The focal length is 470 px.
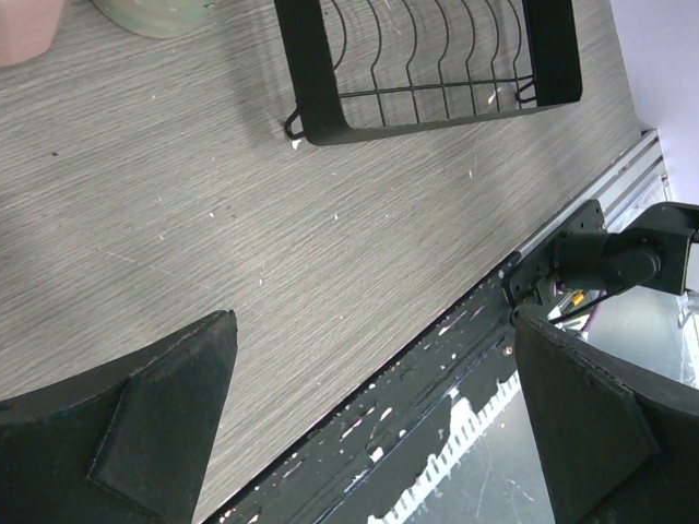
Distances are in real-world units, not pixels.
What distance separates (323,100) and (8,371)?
22.9 cm

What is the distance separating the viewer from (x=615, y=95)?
598 mm

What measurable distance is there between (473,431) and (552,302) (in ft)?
0.56

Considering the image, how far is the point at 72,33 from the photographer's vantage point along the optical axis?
10.70 inches

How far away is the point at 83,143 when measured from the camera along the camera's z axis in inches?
10.84

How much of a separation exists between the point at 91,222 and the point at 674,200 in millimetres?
776

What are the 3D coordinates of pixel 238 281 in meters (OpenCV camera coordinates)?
(-0.074, 0.013, 0.326)

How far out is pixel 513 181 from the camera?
19.12 inches

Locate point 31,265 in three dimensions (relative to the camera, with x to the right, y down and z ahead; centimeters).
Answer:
(-17.0, 0.2, 26.3)

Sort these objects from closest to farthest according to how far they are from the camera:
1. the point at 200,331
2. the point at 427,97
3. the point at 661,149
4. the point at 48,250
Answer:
the point at 200,331 → the point at 48,250 → the point at 427,97 → the point at 661,149

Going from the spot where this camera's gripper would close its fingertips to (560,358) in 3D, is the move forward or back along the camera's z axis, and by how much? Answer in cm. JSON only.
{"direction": "back", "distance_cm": 4.1}

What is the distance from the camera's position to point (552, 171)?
20.60 inches

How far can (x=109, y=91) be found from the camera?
28.2cm

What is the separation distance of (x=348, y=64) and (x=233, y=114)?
0.353 feet

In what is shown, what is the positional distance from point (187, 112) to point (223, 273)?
10.5 centimetres

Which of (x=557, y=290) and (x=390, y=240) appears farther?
(x=557, y=290)

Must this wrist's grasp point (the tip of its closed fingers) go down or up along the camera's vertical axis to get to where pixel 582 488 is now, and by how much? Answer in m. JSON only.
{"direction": "down", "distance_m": 0.029}

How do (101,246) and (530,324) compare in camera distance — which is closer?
(530,324)

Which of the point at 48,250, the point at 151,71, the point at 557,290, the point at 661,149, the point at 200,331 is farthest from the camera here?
the point at 661,149

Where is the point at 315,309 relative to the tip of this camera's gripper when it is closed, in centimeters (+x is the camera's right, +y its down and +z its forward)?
(-3.3, 1.7, 20.9)

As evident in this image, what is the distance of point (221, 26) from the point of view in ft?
1.04

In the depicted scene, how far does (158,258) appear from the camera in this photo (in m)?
0.30

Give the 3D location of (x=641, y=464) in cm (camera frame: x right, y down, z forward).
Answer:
(4.8, 3.3, 7.3)

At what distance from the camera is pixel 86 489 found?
7.7cm

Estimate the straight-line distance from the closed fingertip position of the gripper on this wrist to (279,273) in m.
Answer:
0.20

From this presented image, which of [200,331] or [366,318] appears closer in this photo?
[200,331]

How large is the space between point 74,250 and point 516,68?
17.13 inches
